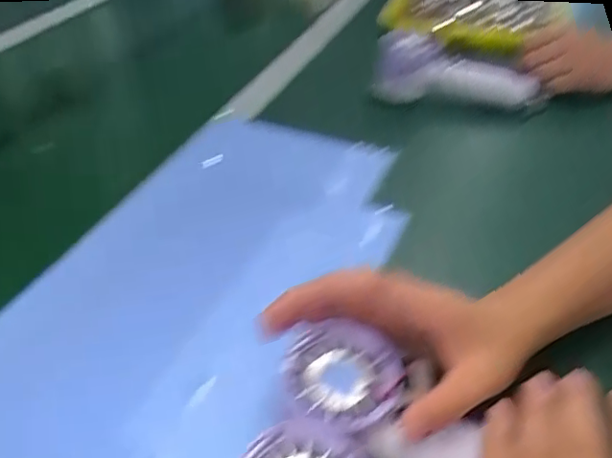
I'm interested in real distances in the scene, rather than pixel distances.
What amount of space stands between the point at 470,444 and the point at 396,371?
53mm

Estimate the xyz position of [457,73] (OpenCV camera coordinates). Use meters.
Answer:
(0.178, -0.183, 0.659)

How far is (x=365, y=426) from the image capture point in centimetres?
28.2

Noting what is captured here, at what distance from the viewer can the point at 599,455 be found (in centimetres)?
20.1

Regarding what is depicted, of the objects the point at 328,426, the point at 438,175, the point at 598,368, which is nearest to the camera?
the point at 328,426

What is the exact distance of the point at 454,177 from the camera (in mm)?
710

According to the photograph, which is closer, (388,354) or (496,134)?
(388,354)

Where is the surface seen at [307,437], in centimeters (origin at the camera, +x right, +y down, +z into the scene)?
(0.1, 10.3, 27.6)

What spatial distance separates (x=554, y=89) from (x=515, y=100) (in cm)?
6.1

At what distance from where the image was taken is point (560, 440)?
8.52 inches

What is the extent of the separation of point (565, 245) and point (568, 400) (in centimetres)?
19.5

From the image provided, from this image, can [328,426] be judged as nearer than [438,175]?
Yes

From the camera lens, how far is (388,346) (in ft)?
1.045

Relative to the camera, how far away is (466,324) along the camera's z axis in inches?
12.33

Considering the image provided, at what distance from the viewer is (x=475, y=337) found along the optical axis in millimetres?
310

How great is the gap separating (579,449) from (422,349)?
0.399 feet

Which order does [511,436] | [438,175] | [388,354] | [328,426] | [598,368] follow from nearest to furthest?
[511,436] → [328,426] → [388,354] → [598,368] → [438,175]

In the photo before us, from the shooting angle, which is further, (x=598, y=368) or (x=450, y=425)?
(x=598, y=368)

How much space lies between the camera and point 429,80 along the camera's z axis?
2.109 feet

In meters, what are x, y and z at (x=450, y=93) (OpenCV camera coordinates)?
(0.171, -0.160, 0.661)

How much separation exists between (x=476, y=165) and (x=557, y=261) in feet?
1.170

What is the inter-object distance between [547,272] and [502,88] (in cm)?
39.4

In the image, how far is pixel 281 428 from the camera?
10.81 inches
